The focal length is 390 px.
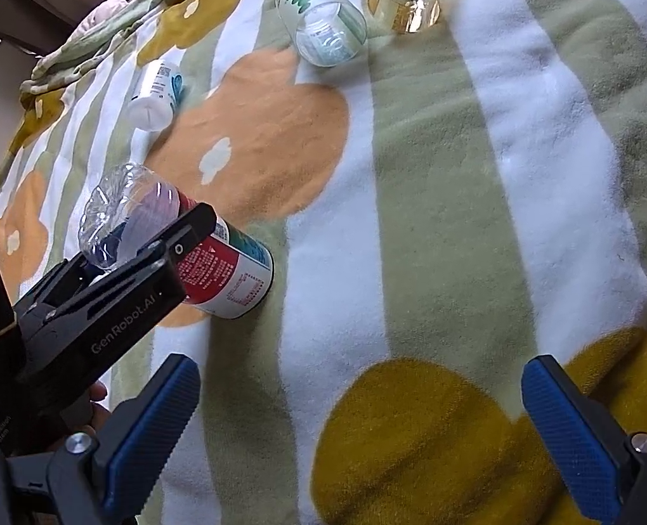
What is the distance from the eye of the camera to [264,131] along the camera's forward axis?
1.056ft

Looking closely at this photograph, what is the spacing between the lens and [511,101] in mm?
214

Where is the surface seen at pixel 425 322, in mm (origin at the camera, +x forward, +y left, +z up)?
(195, -52, -31)

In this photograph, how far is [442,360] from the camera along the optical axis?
0.605 ft

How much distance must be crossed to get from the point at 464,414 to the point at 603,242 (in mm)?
112

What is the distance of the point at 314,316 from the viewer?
0.762ft

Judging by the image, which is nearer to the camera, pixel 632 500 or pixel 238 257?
pixel 632 500

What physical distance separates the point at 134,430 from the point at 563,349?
0.571ft

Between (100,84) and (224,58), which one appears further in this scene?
(100,84)

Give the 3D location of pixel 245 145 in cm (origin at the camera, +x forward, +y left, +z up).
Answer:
(33.0, 7.0, 10.2)

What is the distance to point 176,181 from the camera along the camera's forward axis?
0.374 m

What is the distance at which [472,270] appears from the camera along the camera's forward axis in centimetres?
19.1

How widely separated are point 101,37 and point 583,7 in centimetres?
90.7

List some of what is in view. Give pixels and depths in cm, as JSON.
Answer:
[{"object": "cup", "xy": [224, 260], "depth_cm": 23.2}]

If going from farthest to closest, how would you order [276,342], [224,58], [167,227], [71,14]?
[71,14] > [224,58] > [276,342] > [167,227]

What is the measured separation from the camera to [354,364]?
20.9 cm

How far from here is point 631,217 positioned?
158mm

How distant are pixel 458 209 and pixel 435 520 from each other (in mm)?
171
